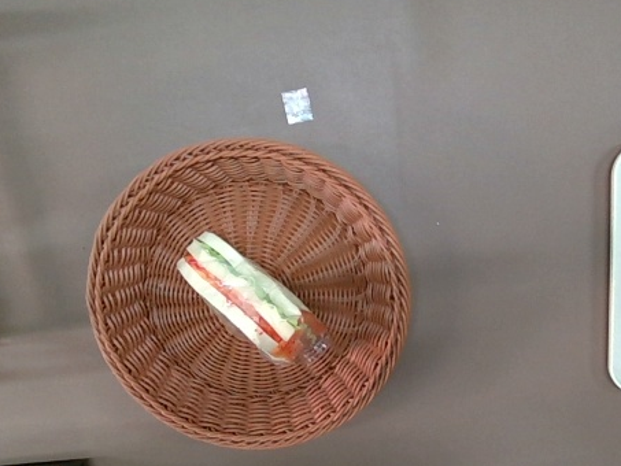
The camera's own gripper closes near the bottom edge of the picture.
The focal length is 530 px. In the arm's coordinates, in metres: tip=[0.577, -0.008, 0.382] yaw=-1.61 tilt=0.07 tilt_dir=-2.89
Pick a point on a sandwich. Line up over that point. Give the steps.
Sandwich: pixel (252, 302)
Spot straight below the gripper: (322, 260)
Offset right in the image ≈ -0.057 m
Offset up in the image ≈ -0.018 m
Image right, in the arm's axes = (cos(yaw), sin(yaw)) = (cos(-1.61), sin(-1.61)) = (-0.039, -0.999)
Image up, in the arm's axes = (-sin(yaw), cos(yaw)) = (0.999, -0.039)
Move = offset right × image right + offset up × image up = -0.057 × (-0.039, -0.999) + (-0.018) × (0.999, -0.039) = (-0.016, 0.058) m
Target = tip + move = (0.577, -0.008) + (-0.016, 0.058) = (0.561, 0.050) m
Length of the move = √((-0.016)² + 0.058²) = 0.060 m
Lined up to begin with (within 0.02 m)? 0.060 ≥ 0.02, so no
